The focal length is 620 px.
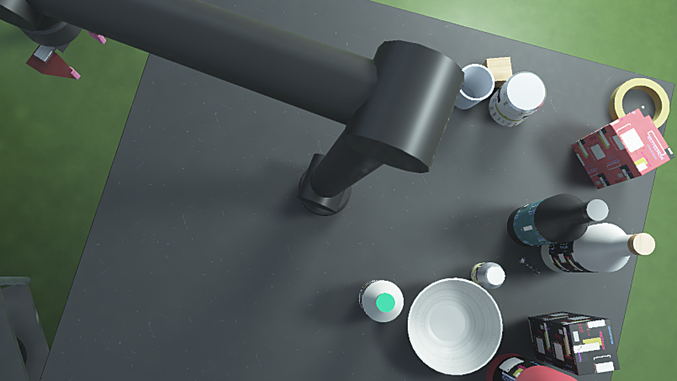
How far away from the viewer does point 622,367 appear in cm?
178.6

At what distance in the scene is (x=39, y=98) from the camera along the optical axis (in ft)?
6.09

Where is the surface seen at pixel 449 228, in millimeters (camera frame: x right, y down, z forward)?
(207, 71, 1157)

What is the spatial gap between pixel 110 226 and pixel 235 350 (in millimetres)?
325

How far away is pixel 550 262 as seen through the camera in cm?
112.3

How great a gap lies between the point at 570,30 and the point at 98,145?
1.48m

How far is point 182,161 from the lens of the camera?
3.814ft

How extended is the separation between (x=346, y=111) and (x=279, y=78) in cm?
5.9

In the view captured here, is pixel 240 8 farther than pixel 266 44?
Yes

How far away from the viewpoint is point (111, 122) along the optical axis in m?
1.85

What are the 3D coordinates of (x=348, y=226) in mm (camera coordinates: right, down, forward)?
(19, 67, 1153)

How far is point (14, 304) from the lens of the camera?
5.769 feet

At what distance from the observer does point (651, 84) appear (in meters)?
1.18

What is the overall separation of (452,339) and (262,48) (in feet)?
2.59

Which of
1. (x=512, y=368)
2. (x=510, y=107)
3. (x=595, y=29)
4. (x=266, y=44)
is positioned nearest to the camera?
(x=266, y=44)

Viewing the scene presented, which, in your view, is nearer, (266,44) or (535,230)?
(266,44)

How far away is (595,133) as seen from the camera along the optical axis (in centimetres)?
107.9
